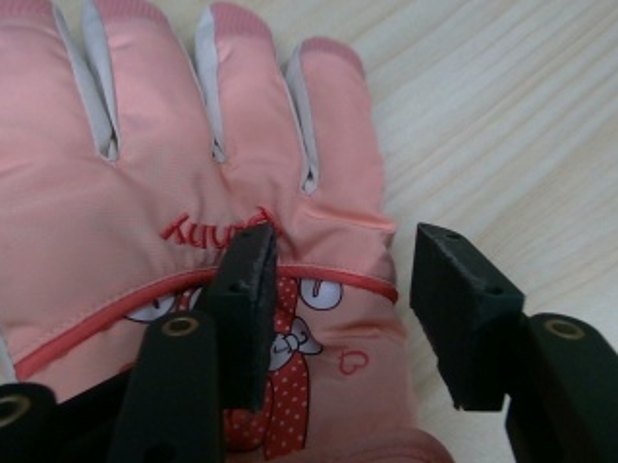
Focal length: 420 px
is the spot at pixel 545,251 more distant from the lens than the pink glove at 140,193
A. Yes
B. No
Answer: A.
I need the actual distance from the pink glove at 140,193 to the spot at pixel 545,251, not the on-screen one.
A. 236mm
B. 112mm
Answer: B.
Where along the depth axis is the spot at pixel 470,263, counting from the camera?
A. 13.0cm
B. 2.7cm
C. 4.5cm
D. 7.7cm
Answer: D.
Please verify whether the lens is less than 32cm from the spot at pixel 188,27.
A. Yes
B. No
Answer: A.
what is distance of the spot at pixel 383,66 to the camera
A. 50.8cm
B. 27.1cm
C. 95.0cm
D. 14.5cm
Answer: D.
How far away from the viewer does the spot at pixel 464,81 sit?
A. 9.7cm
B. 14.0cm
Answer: B.
